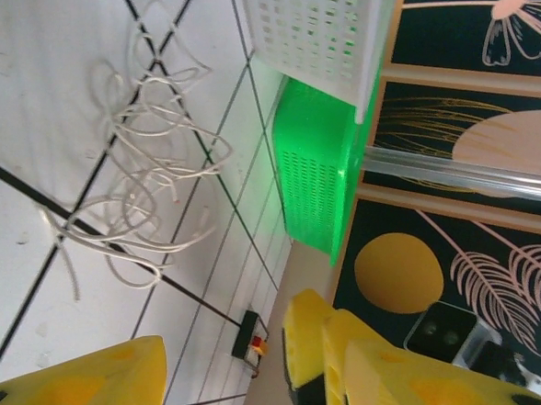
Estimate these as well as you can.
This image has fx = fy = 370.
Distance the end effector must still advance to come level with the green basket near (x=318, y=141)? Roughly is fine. 0.33 meters ahead.
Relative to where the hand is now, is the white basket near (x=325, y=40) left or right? Looks like right.
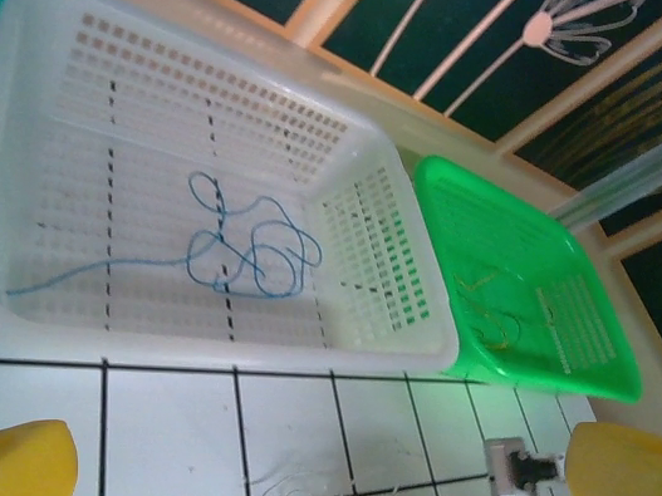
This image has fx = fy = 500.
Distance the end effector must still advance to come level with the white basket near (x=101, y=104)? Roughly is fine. 0.34 meters ahead.
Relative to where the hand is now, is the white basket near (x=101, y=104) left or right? Looks like left.
